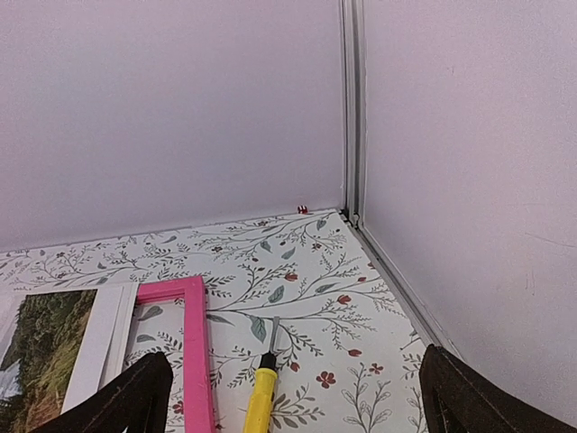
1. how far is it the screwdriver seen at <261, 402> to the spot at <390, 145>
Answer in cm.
~35.4 cm.
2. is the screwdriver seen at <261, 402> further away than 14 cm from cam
Yes.
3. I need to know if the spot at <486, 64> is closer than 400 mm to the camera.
Yes.
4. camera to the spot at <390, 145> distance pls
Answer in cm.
~40.8 cm.
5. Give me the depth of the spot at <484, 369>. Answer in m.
~0.235 m.
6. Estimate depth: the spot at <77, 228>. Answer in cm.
~47.9 cm.
